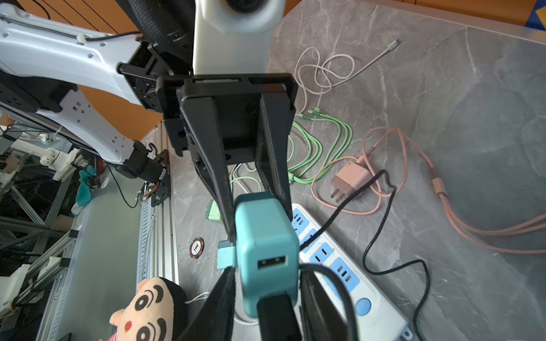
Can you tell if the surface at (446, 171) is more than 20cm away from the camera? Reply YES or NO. YES
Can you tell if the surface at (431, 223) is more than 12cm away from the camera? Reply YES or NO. YES
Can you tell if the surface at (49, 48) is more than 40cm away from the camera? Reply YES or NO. NO
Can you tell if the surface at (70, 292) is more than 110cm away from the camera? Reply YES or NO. NO
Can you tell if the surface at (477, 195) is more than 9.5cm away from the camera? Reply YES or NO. YES
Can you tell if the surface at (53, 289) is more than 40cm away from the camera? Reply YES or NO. YES
